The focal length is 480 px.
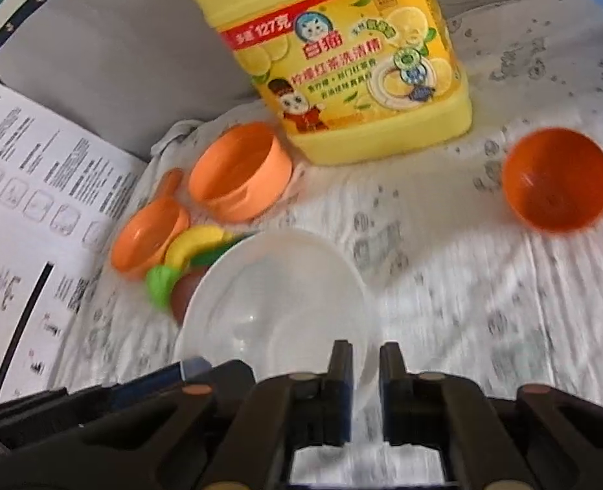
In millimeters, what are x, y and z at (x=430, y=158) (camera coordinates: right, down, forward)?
(93, -63, 339)

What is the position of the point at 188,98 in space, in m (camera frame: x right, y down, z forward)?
(-0.141, -0.177, 0.558)

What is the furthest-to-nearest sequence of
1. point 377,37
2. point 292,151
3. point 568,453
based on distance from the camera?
point 292,151, point 377,37, point 568,453

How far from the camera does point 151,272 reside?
1.263 ft

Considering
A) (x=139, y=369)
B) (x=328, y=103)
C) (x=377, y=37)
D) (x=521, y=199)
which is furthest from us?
(x=139, y=369)

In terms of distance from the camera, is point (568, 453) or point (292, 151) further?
point (292, 151)

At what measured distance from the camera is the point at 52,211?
0.560m

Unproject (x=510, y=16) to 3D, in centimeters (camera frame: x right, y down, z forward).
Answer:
(17.0, -19.3, 34.4)

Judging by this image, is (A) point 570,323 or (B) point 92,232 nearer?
(A) point 570,323

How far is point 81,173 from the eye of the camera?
2.005 ft

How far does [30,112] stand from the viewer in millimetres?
607

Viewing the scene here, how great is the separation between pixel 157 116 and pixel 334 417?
1.888 ft

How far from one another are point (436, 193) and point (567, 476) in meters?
0.274

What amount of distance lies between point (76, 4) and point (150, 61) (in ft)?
0.403

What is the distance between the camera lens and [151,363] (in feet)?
1.235

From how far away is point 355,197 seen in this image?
35.5 centimetres

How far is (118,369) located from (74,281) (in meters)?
0.188

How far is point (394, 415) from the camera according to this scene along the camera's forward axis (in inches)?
3.77

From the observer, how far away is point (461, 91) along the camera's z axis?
0.318 m

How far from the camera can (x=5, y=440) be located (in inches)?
5.52

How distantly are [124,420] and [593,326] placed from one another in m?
0.229

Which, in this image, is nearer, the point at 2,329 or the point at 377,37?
the point at 377,37

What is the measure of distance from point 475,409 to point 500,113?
0.979 feet
